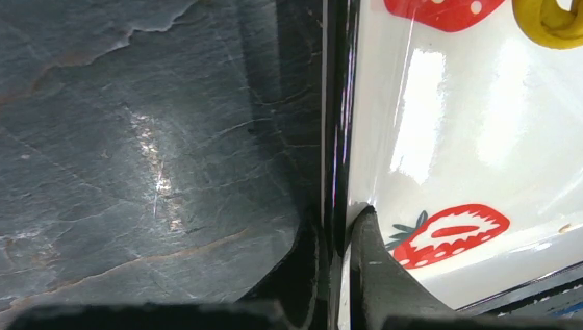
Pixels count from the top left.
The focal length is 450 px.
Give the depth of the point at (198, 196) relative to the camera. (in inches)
About 5.0in
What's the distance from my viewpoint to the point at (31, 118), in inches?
About 3.8in
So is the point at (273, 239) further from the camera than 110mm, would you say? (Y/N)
Y
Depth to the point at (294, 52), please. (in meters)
About 0.099m
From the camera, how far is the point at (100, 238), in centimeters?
About 13.0cm
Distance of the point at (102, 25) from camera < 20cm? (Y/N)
Y
